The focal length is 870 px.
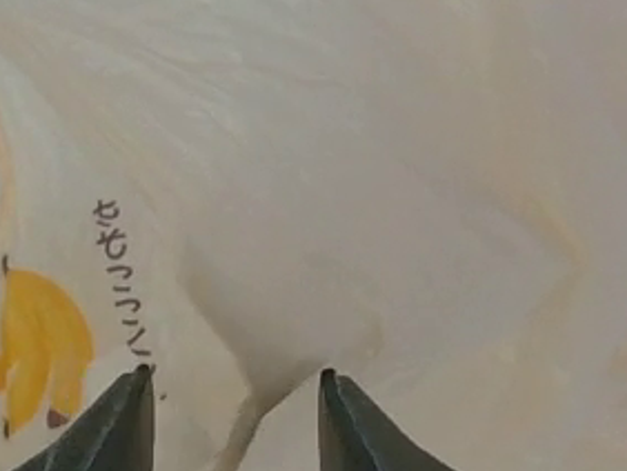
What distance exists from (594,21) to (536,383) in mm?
143

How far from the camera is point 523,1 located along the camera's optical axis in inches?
13.47

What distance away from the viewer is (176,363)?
0.317m

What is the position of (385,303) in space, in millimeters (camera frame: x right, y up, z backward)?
(26, -25, -326)

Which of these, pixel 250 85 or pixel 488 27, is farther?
pixel 488 27

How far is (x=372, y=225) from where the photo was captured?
1.073 ft

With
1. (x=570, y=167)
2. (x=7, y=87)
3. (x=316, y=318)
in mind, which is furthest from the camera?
(x=570, y=167)

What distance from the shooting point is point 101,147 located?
0.306 meters

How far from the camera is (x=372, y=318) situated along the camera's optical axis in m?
0.325

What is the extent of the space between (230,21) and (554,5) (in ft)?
0.415

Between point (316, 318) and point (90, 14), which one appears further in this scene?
point (316, 318)

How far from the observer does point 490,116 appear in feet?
1.114

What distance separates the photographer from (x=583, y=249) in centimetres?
34.8

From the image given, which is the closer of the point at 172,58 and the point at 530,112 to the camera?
the point at 172,58

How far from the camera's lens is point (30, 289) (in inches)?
11.91

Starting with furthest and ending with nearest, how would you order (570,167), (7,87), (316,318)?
(570,167)
(316,318)
(7,87)

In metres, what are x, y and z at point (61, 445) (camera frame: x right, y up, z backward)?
(-0.032, -0.027, -0.107)

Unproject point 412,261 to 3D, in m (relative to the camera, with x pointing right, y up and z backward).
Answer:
(0.036, -0.010, -0.329)

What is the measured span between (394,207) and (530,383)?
88mm

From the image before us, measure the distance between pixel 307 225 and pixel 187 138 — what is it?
5.4 centimetres

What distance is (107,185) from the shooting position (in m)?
0.308

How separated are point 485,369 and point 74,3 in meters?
0.204

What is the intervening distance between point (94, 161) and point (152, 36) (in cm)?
4.9
